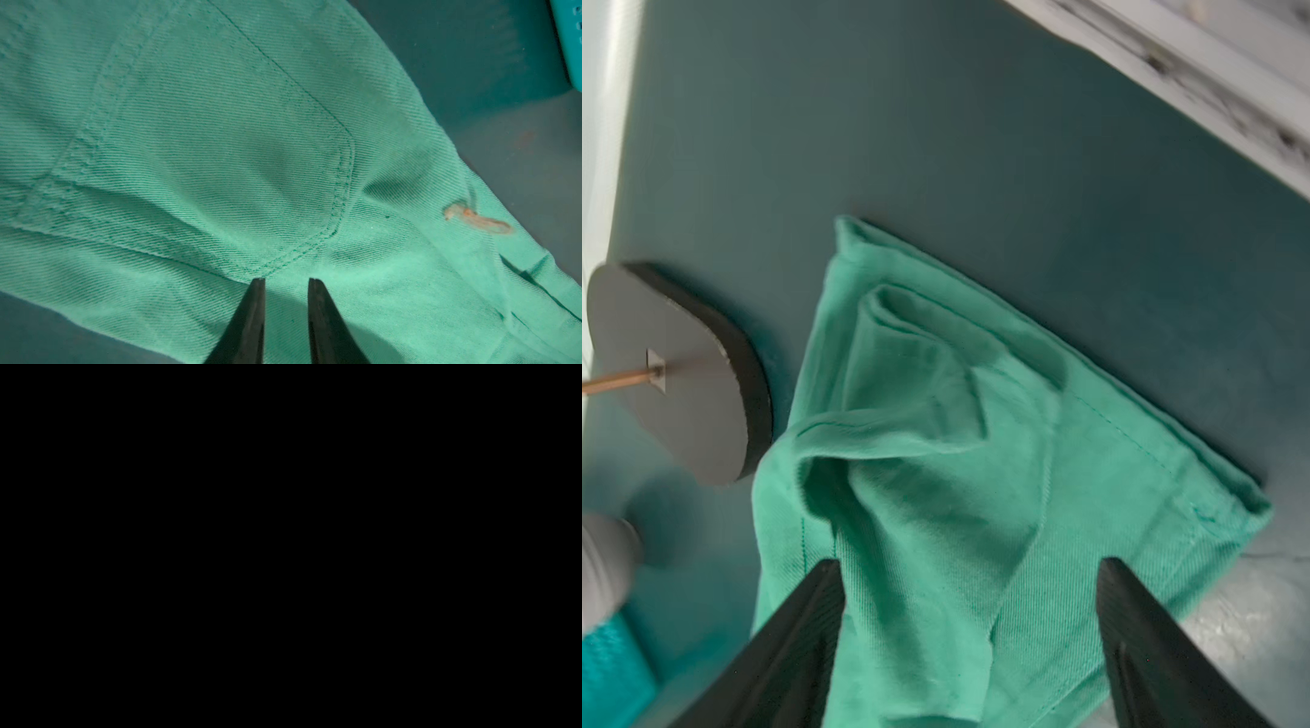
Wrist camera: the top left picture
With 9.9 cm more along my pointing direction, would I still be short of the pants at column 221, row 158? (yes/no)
no
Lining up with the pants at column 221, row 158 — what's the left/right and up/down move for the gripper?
3.9 cm left and 4.6 cm up
